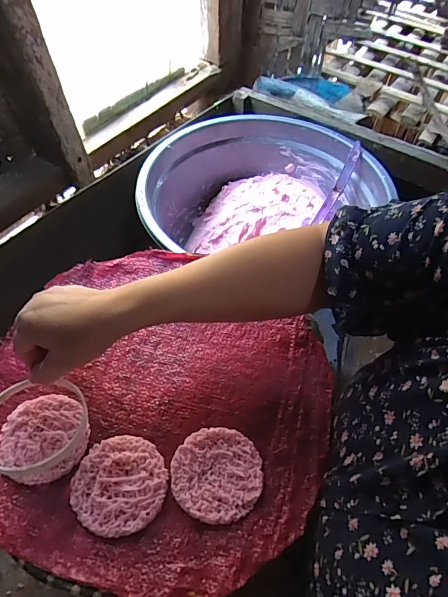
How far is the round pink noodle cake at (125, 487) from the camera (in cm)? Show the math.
Edges: (119, 436), (119, 537)
True size ≈ 8.8 cm
Size in pixels = 537 - 436 = 101 px
Focal length ≈ 390 px
Distance = focal length · true size / size in pixels = 390 · 8.8 / 101 = 34.0 cm
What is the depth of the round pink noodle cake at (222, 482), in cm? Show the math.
Edges: (216, 427), (216, 525)
True size ≈ 8.6 cm
Size in pixels = 525 - 427 = 98 px
Distance = focal length · true size / size in pixels = 390 · 8.6 / 98 = 34.2 cm
